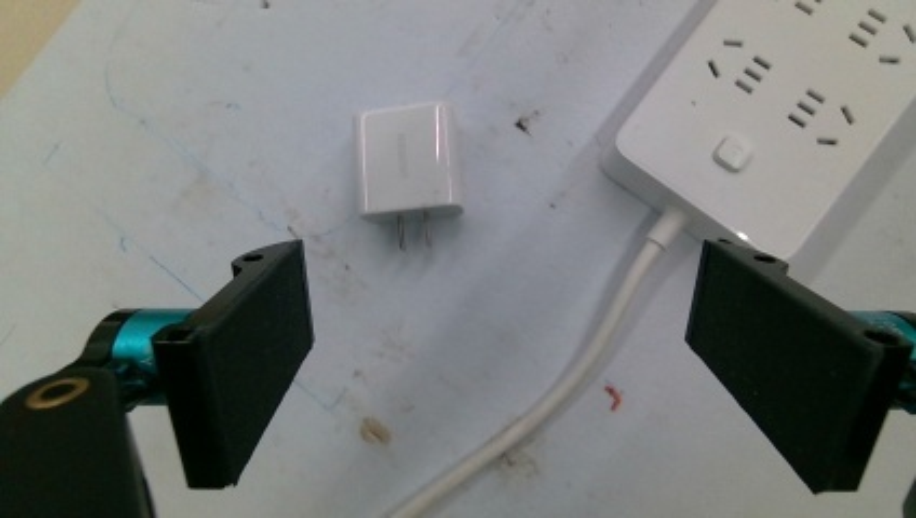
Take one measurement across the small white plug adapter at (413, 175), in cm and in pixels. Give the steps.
True span ≈ 4.5 cm
Opposite edges: (358, 180), (459, 171)
Span in the image = √((459 − 358)² + (180 − 171)²) = 101 px
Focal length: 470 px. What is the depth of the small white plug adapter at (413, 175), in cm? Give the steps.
Depth = focal length × true span ÷ span in the image = 470 × 4.5 ÷ 101 = 20.9 cm
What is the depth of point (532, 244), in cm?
22.6
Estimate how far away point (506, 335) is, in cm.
22.3
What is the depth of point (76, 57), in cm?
26.2
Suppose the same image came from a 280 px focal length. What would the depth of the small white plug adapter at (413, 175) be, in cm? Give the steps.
Depth = focal length × true span ÷ span in the image = 280 × 4.5 ÷ 101 = 12.5 cm
